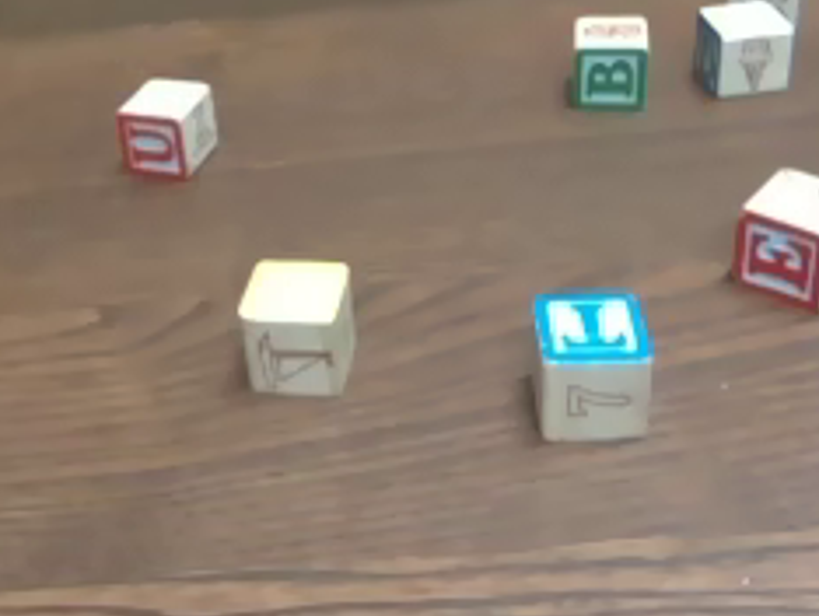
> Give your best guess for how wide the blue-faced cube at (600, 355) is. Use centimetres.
About 2.9 centimetres
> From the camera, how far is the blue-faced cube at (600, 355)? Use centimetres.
About 31.2 centimetres
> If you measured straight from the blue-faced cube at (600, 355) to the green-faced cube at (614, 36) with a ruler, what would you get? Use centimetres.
About 20.2 centimetres
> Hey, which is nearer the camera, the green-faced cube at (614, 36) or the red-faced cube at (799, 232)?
The red-faced cube
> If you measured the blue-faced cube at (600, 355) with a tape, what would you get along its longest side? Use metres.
About 0.042 metres
